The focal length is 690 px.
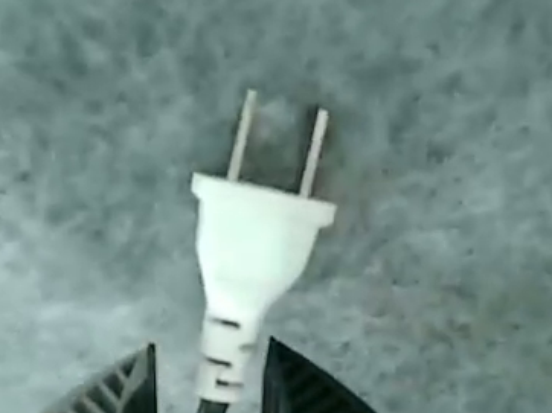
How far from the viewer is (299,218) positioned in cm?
11.9

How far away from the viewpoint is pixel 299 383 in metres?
0.12

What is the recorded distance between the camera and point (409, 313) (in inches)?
6.54

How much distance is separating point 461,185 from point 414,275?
0.02m

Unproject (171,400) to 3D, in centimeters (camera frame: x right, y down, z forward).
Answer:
(-2.7, 5.0, 17.4)

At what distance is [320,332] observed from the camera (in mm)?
166

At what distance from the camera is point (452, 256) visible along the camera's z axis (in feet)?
0.52

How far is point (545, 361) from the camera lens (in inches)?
7.07

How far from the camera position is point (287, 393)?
0.11 metres

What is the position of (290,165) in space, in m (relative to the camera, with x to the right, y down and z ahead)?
(0.003, -0.008, 0.145)

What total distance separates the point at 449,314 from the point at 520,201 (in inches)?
1.25

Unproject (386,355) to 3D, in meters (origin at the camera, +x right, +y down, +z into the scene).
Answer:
(0.027, 0.037, 0.172)

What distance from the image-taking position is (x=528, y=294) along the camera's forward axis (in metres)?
0.17

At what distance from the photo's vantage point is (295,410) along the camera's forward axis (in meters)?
0.11
